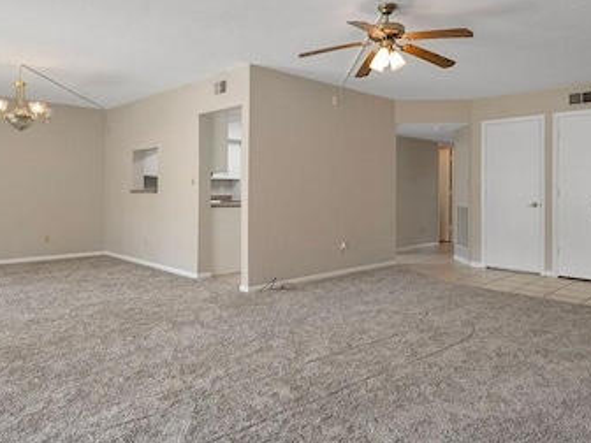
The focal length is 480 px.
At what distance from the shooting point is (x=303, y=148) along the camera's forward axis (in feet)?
19.1

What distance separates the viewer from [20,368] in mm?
3142

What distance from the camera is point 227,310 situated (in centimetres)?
458

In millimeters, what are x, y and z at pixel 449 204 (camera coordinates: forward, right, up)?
(10327, 3308, 387)

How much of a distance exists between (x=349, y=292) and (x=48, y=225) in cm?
519

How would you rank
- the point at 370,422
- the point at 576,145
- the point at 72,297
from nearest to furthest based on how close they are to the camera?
the point at 370,422
the point at 72,297
the point at 576,145

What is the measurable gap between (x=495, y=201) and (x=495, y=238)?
0.53 meters

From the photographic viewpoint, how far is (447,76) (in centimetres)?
558

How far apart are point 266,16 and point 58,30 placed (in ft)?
6.18

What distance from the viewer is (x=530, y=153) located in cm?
650

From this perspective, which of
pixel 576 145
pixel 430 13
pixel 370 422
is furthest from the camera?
pixel 576 145

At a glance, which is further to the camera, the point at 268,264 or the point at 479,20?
the point at 268,264

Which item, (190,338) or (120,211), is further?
(120,211)

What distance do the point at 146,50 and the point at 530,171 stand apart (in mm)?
5110

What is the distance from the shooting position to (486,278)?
6.21 meters

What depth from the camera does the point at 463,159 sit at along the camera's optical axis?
298 inches

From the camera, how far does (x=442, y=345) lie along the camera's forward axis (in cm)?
355

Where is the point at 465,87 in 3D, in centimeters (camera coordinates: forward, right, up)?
(617, 222, 177)

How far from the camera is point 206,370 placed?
311 centimetres

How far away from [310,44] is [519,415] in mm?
3433

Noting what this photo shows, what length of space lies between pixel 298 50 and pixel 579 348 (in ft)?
11.3

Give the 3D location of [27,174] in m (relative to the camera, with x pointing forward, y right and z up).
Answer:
(7.51, -4.12, 0.74)

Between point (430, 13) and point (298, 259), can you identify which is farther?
point (298, 259)
